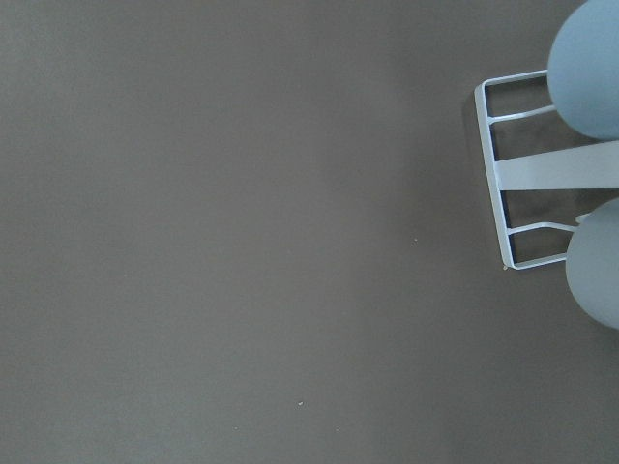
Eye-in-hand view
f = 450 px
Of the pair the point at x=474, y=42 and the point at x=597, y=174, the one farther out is the point at x=474, y=42.
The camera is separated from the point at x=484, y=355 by 33 centimetres.
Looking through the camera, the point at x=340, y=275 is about 32 centimetres away.
